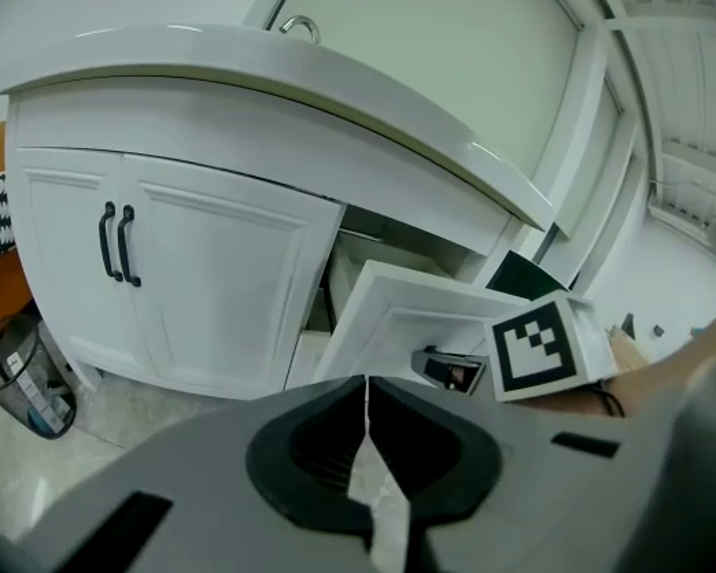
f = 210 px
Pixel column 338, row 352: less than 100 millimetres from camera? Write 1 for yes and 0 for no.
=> 0
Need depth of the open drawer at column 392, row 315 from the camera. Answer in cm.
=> 18.9
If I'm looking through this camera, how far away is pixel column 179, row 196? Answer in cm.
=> 19.3
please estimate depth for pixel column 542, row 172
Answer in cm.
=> 91.6
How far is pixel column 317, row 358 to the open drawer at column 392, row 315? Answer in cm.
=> 27.5
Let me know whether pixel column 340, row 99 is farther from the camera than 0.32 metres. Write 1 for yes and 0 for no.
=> 0
